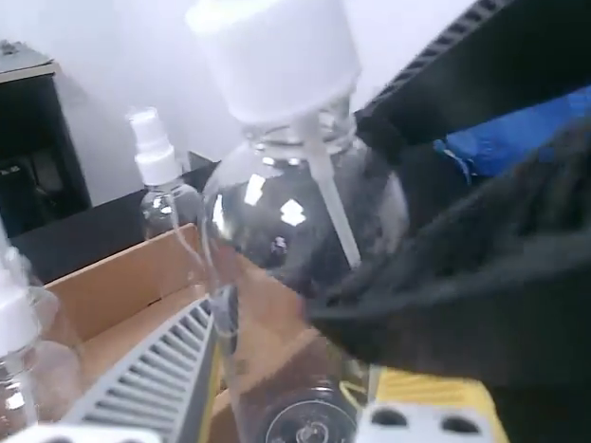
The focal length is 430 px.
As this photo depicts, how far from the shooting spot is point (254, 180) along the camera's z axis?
87 millimetres

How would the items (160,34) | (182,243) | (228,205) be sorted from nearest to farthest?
(228,205) < (182,243) < (160,34)

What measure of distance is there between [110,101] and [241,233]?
1.561 meters

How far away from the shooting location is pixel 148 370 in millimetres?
90

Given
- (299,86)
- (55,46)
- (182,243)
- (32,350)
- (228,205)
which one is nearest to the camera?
(299,86)

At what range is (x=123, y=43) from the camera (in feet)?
4.232

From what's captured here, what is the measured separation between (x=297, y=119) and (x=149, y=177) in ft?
0.672

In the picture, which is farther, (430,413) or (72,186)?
(72,186)

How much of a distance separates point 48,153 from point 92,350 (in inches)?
61.64

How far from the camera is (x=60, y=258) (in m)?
0.410

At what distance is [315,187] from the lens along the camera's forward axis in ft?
0.272

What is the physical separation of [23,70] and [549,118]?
1.619 meters

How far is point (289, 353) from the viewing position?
9.6 centimetres

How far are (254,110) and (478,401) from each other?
0.224 feet

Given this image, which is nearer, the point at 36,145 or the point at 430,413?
the point at 430,413

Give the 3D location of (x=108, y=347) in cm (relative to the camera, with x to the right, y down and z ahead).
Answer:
(-12.7, 8.6, 29.2)

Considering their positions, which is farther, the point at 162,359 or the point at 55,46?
the point at 55,46

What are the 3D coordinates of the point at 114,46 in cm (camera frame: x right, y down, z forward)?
(-56.0, -54.0, 132.0)

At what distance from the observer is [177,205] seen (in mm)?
272

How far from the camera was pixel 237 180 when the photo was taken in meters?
0.091

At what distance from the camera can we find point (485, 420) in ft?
0.246

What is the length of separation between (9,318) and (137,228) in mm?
311

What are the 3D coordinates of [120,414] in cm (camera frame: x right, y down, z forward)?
(-3.2, 3.5, 7.8)
